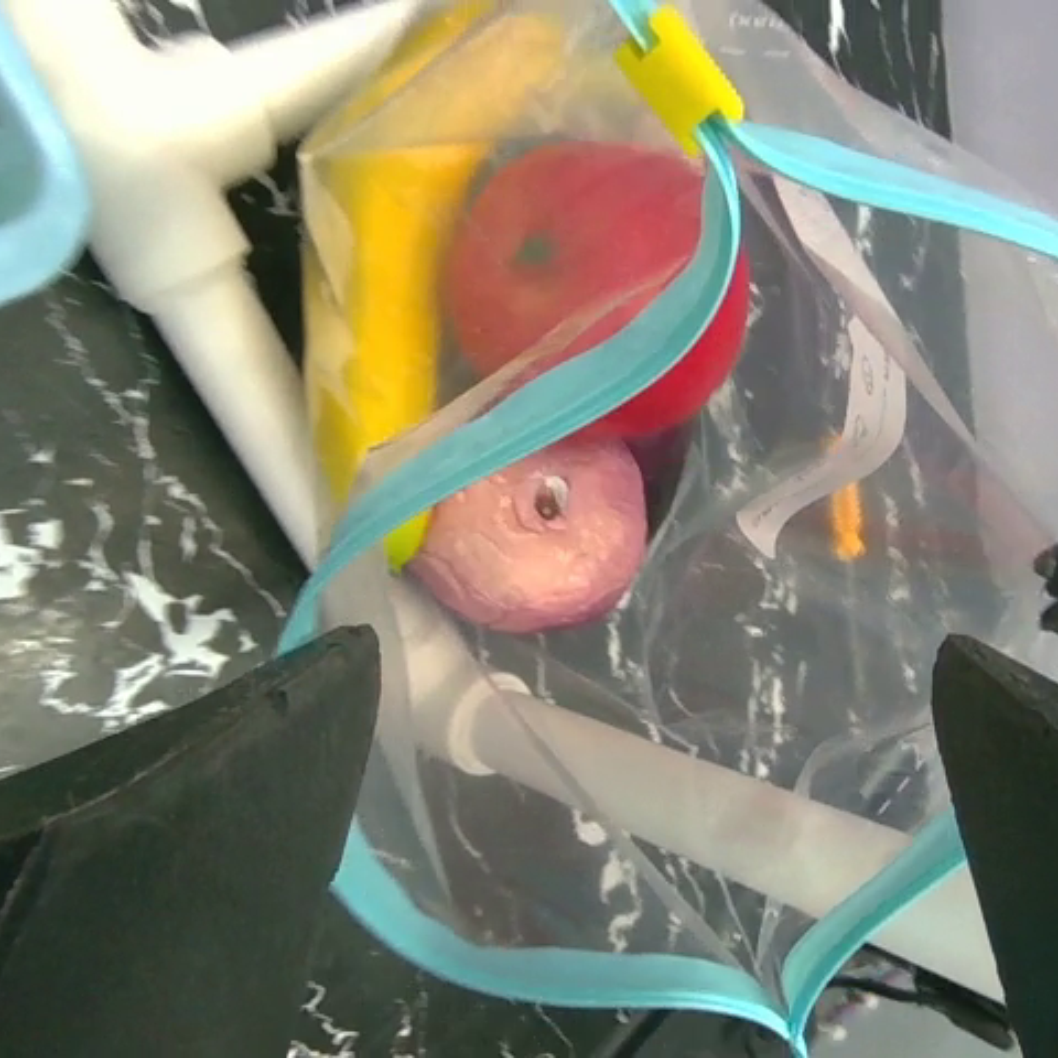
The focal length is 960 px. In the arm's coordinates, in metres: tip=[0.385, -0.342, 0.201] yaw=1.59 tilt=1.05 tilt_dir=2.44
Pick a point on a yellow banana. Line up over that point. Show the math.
Yellow banana: pixel (391, 287)
Spot straight below the gripper: (171, 526)
Offset right in the picture ≈ 0.032 m
Offset up in the picture ≈ 0.063 m
Picture right, in the arm's axes = (cos(yaw), sin(yaw)) = (cos(1.59), sin(1.59)) = (-0.019, 1.000)
Picture up, in the arm's axes = (-sin(yaw), cos(yaw)) = (-1.000, -0.019)
Move = offset right × picture right + offset up × picture up = 0.032 × (-0.019, 1.000) + 0.063 × (-1.000, -0.019) = (-0.064, 0.031) m
Goal = tip + move = (0.385, -0.342) + (-0.064, 0.031) = (0.321, -0.311) m
Distance to move = √((-0.064)² + 0.031²) = 0.071 m
Lined up already (within 0.02 m)? 0.071 ≥ 0.02, so no
